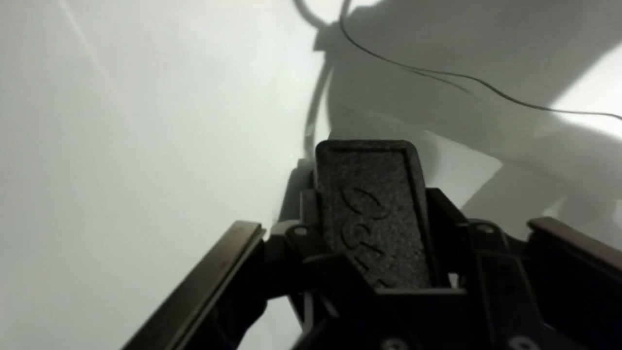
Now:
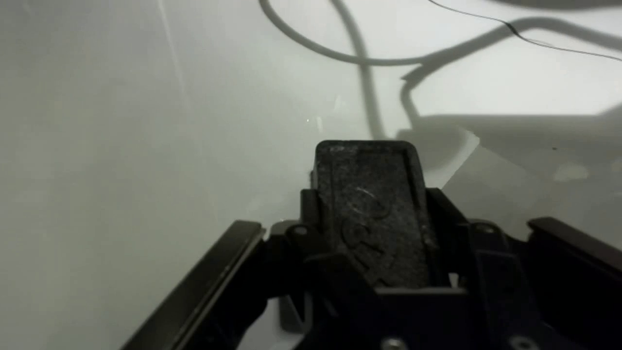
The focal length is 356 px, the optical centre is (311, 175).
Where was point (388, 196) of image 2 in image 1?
moved
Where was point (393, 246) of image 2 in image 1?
moved
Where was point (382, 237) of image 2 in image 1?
moved
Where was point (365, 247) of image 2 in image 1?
moved
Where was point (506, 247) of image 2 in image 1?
on the gripper
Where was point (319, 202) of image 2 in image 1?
on the gripper
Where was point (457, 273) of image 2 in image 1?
on the gripper
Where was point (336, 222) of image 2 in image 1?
moved
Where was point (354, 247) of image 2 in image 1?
moved
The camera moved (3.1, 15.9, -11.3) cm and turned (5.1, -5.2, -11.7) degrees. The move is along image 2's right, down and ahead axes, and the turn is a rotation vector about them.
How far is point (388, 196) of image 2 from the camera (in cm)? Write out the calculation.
Match in image 1: it moved, so can't triangulate
Depth by eye ~ 15.3 cm
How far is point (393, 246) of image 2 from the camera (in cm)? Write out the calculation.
Match in image 1: it moved, so can't triangulate
Depth by eye ~ 13.8 cm
